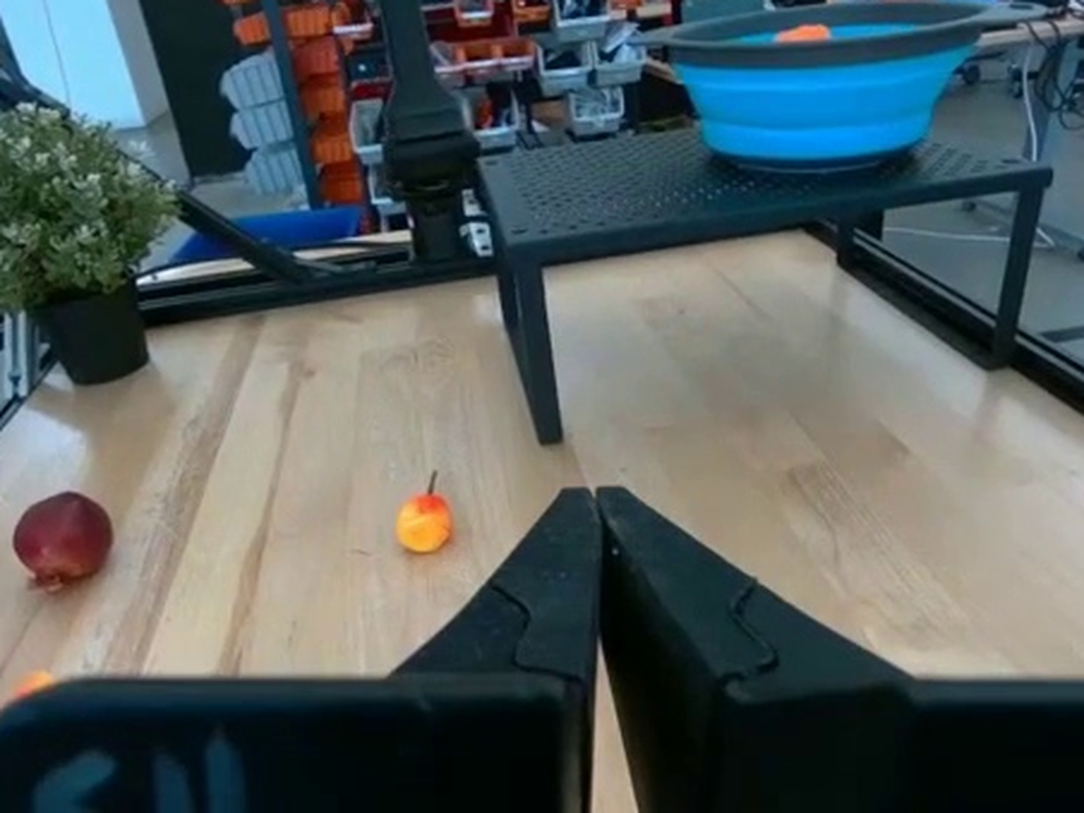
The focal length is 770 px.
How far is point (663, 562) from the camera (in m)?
0.079
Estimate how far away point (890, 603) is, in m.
0.351
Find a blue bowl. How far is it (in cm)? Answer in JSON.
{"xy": [816, 104], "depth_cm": 44.1}
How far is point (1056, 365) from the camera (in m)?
0.478
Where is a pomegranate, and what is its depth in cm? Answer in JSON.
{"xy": [61, 545], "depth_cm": 40.8}
